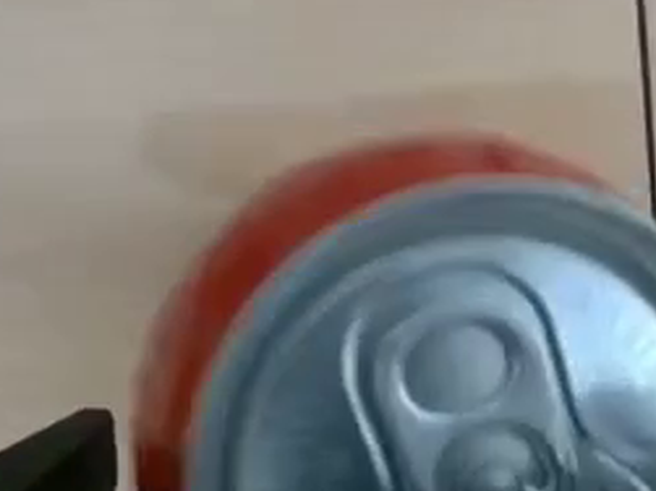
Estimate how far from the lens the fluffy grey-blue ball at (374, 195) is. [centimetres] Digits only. can't see any fluffy grey-blue ball
Does this frame include the red can? yes
